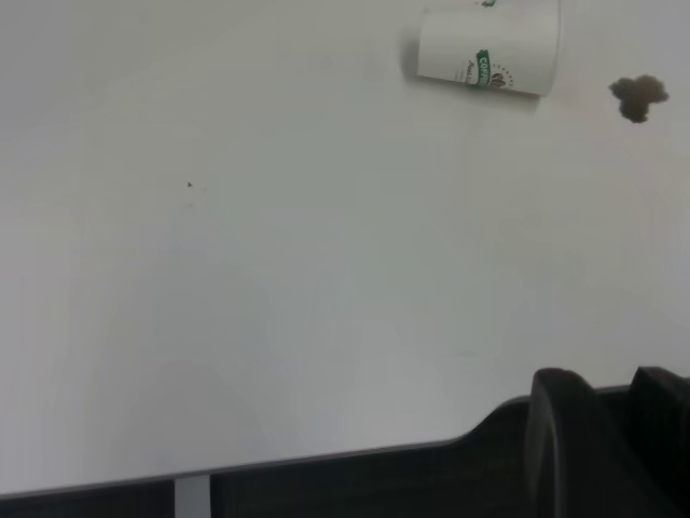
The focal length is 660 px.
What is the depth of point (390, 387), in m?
0.488
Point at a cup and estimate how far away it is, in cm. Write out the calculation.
Location: (486, 49)
Edge pixels: (418, 40), (559, 49)
Span in pixels = sqrt((559 - 418)^2 + (49 - 40)^2) = 141 px
Actual span ≈ 12.2 cm
Distance from the camera = focal length * actual span / span in pixels = 660 * 12.2 / 141 = 57.1 cm
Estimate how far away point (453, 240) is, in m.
0.552
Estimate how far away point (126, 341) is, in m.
0.490
